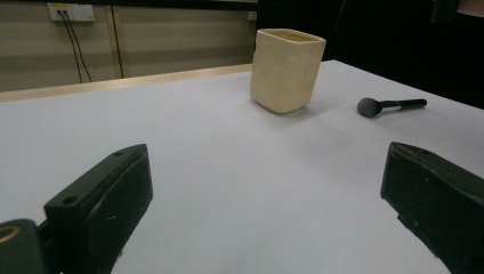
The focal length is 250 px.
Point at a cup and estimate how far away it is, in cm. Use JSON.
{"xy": [289, 49], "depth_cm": 32.1}
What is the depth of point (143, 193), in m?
0.08
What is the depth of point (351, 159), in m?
0.30
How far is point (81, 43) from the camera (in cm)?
122.4
